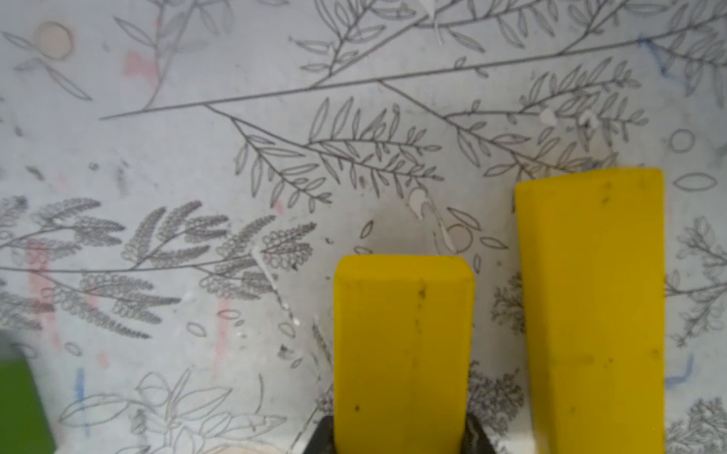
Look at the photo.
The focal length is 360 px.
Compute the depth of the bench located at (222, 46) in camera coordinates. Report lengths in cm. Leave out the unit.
9.1
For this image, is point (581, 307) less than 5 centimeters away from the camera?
no
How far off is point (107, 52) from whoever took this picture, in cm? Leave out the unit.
9.4
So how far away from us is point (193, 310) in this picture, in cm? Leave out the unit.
10.4
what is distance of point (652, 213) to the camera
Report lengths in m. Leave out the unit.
0.076
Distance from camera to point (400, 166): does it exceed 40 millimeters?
yes
